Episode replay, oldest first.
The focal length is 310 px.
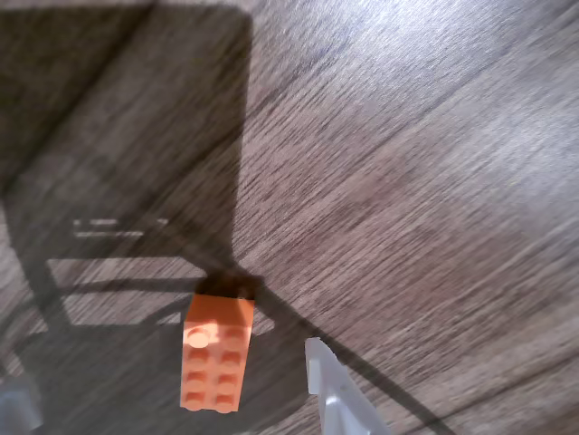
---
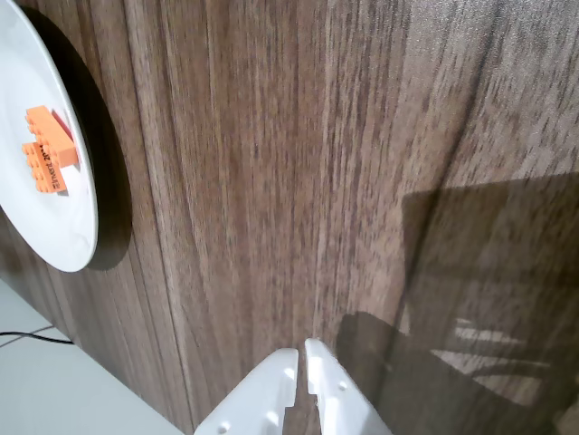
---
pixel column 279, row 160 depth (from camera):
129 millimeters
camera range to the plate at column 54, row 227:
254 millimeters
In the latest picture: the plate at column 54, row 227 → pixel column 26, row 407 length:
238 millimeters
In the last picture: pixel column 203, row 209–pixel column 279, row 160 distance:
56 millimeters
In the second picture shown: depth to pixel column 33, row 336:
425 millimeters
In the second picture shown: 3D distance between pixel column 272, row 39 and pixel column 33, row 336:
487 millimeters
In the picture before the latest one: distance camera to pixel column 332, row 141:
74 millimeters
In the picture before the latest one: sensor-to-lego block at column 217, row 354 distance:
87 millimeters
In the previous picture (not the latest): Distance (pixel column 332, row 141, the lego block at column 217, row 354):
63 millimeters
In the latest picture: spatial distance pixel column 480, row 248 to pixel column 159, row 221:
163 millimeters
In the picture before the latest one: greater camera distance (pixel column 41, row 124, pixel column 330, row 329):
pixel column 330, row 329
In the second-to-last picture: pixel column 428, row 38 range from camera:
65 millimeters
